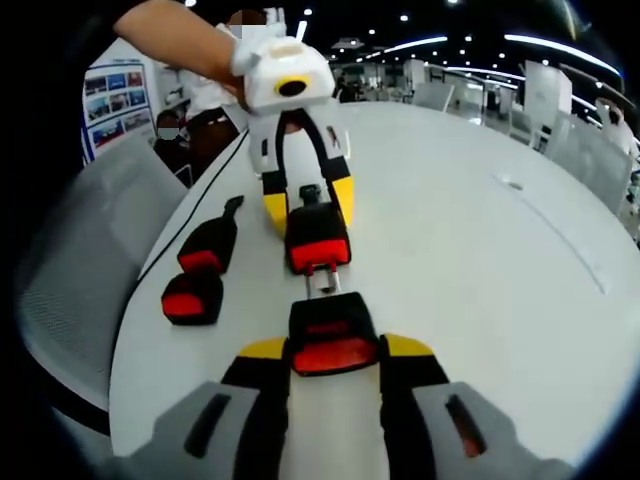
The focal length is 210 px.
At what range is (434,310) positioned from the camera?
13.5 cm

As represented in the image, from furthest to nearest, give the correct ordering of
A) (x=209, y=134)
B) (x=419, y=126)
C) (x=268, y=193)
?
1. (x=209, y=134)
2. (x=419, y=126)
3. (x=268, y=193)

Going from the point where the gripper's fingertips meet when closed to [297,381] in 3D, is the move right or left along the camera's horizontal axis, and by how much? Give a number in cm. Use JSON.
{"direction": "left", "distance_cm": 2.3}

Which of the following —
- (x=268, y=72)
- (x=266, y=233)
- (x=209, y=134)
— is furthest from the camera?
(x=209, y=134)

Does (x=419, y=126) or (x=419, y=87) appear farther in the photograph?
(x=419, y=87)

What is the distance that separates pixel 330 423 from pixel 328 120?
22.9cm

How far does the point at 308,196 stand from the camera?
0.252m

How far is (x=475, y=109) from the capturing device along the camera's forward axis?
3.548 metres

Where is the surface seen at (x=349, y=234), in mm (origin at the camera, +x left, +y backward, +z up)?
(-21, -207, 10)

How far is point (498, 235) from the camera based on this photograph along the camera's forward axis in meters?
0.181

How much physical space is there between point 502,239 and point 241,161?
0.525 meters

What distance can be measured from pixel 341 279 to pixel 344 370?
0.256 feet

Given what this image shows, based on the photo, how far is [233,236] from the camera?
209 mm

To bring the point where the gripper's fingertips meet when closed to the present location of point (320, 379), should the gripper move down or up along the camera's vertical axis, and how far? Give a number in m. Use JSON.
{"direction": "down", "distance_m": 0.021}

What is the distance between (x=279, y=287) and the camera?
6.59 inches

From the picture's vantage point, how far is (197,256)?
0.164 metres

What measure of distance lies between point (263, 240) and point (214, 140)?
108.6 cm

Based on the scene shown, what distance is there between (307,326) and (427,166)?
333 millimetres

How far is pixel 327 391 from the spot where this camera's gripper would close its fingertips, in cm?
3.4

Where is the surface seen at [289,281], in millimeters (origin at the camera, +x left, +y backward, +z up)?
(32, -172, -31)

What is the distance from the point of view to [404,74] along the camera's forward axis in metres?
4.099

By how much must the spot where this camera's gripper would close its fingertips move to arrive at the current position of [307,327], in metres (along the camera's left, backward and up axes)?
(0.015, 0.017, 0.016)

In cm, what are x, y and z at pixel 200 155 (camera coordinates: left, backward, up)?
(73.8, -98.0, 51.7)

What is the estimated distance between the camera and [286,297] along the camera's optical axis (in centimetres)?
16.0

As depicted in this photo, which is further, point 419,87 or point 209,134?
point 419,87

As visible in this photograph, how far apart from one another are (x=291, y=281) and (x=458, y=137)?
64.6 centimetres

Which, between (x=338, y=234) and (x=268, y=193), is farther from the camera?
(x=268, y=193)
